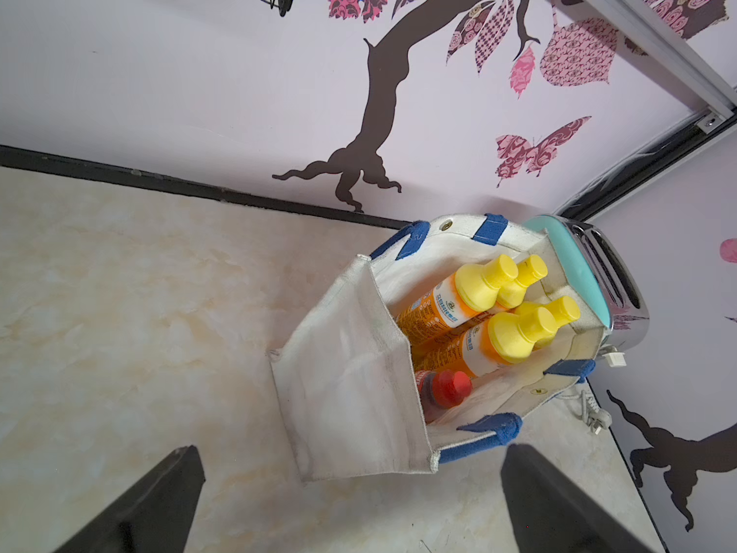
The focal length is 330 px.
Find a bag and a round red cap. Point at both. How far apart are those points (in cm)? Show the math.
Bag: pixel (341, 367), depth ≈ 29.4 cm
Round red cap: pixel (451, 389), depth ≈ 28.4 cm
Offset across the image ≈ 9.7 cm
Depth offset = 29.4 - 28.4 = 1.0 cm
Straight-line distance = sqrt(offset across the image^2 + depth offset^2) = sqrt(9.7^2 + 1.0^2) = 9.8 cm
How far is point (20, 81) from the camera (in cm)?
36.2
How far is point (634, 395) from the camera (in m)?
0.73
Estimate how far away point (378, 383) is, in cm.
25.3
